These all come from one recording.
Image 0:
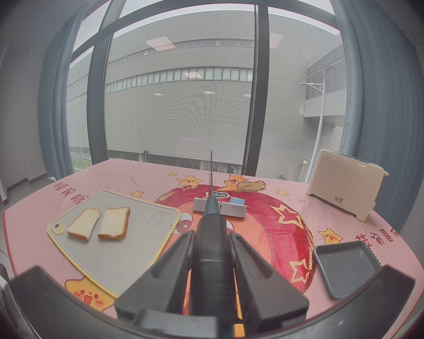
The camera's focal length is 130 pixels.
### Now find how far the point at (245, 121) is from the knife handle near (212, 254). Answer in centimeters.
87.5

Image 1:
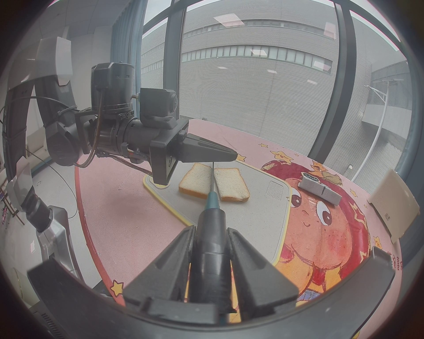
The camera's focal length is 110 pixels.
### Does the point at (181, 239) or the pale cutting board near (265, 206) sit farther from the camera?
pale cutting board near (265, 206)

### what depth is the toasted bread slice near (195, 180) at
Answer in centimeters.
19.8

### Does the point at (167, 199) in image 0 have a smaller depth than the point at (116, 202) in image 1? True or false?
false

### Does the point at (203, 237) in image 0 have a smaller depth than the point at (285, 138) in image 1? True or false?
true

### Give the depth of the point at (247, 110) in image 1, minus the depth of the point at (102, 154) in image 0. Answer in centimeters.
-23.2

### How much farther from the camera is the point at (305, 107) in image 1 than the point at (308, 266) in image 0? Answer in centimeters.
43.4

